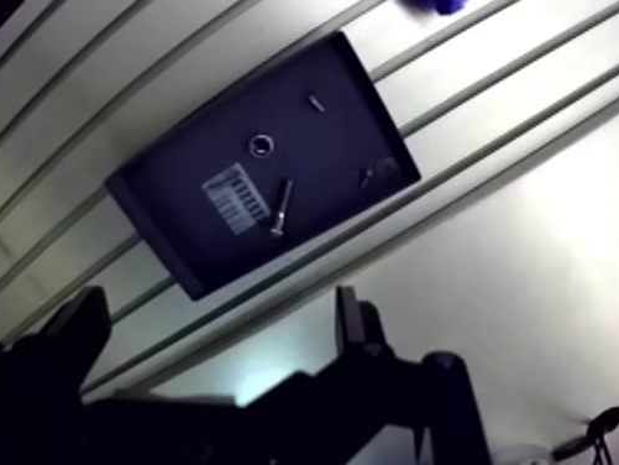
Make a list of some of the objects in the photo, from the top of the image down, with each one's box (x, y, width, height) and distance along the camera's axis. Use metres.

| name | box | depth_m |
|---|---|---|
| black plastic tray | [107, 33, 313, 266] | 0.357 |
| metal ring | [248, 134, 28, 24] | 0.352 |

